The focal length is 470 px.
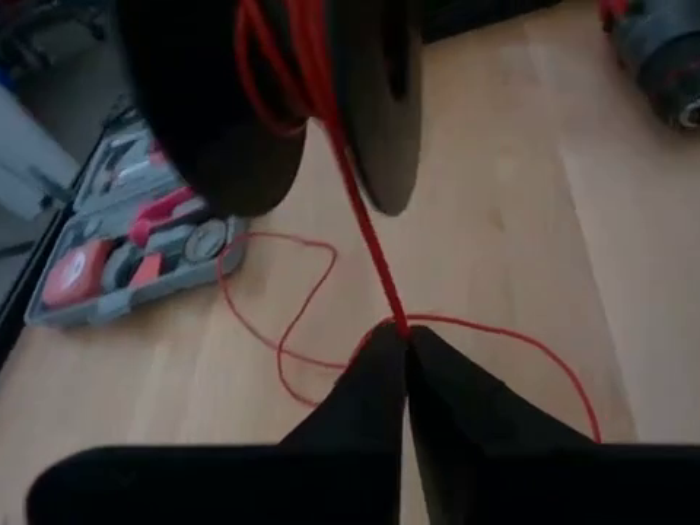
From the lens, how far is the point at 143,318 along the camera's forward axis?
381 millimetres

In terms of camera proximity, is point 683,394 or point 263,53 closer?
point 263,53

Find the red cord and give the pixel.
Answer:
(363, 219)

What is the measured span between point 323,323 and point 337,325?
0.01 metres

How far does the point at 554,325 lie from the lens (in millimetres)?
247

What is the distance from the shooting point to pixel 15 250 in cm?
224.1

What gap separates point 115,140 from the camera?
54.1 cm

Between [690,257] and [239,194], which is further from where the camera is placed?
[690,257]

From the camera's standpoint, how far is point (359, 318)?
0.982 feet

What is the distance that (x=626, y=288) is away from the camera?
244 millimetres

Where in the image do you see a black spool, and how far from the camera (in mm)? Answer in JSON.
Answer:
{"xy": [260, 102], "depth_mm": 87}

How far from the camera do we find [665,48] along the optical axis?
0.27 metres

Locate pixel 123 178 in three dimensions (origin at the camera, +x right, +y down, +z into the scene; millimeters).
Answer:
(-231, -85, 486)

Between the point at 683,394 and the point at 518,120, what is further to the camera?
the point at 518,120

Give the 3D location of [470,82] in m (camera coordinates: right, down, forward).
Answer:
(0.101, -0.151, 0.394)

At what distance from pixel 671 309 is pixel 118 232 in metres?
0.42

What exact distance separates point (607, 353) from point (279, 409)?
0.18 meters

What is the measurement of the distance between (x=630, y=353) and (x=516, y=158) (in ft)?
0.51

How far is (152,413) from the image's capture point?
12.60 inches
